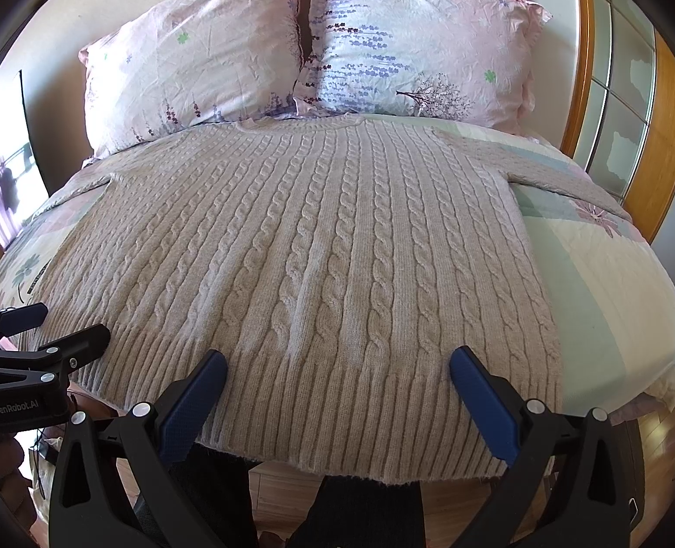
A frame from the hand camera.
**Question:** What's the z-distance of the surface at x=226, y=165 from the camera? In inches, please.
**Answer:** 10 in

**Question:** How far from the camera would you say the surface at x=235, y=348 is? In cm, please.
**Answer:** 11 cm

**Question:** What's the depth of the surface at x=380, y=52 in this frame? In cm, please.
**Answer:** 32 cm

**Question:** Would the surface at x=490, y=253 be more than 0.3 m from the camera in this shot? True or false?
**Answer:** false

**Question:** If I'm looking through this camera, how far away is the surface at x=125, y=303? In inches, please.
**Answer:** 5 in

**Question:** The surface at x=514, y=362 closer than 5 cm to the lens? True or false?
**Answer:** false

